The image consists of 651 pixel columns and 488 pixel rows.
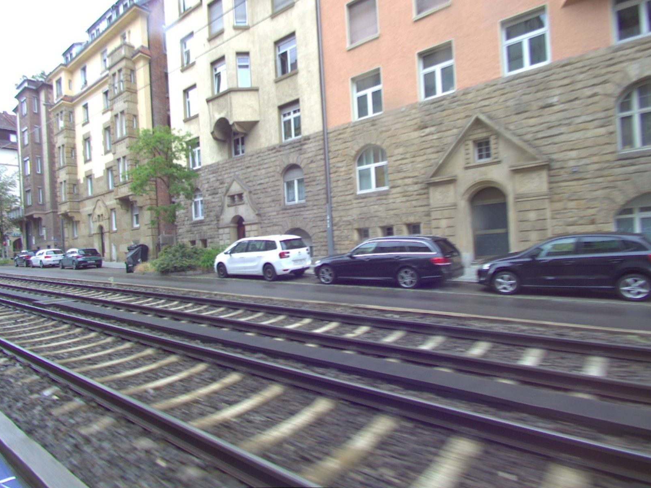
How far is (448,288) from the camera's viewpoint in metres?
11.3

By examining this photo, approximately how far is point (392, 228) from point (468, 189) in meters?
3.68

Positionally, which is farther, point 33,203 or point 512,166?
point 33,203

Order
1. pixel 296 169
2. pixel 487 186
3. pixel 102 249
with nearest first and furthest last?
pixel 487 186 < pixel 296 169 < pixel 102 249

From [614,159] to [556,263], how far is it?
533cm

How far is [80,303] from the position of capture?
960 cm

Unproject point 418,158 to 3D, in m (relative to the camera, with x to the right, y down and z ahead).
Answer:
(3.69, -3.32, 16.49)

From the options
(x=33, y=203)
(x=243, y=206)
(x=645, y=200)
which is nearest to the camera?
(x=645, y=200)

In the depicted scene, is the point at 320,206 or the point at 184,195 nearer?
the point at 320,206

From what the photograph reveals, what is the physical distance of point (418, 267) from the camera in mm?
11613

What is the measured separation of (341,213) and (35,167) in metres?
39.9

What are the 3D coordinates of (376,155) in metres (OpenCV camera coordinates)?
(2.62, -4.42, 21.24)

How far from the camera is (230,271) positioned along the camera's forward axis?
1641cm

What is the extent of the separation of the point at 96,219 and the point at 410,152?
29288 millimetres

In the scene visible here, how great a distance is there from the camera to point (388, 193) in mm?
17311

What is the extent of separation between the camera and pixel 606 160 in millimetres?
12938

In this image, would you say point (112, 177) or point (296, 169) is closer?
point (296, 169)

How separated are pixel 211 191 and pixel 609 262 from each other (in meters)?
20.3

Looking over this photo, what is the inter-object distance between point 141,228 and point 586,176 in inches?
1079

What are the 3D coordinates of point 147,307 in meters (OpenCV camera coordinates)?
(-4.02, 1.38, 8.88)

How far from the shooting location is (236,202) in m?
22.8

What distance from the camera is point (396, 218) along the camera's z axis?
56.2 feet

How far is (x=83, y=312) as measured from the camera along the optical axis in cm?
886
